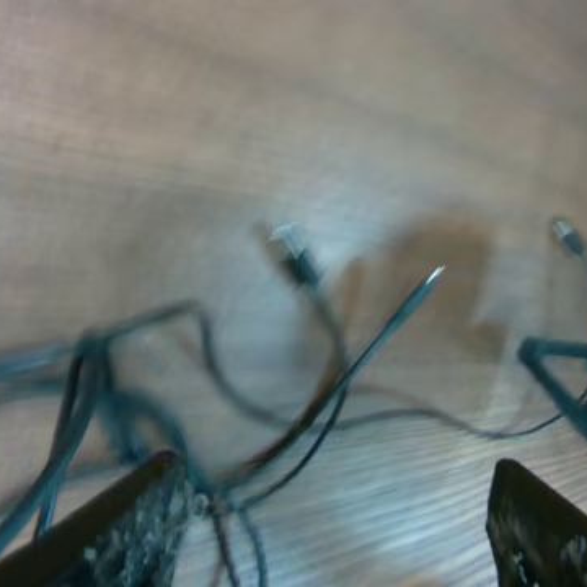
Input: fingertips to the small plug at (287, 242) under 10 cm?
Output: No
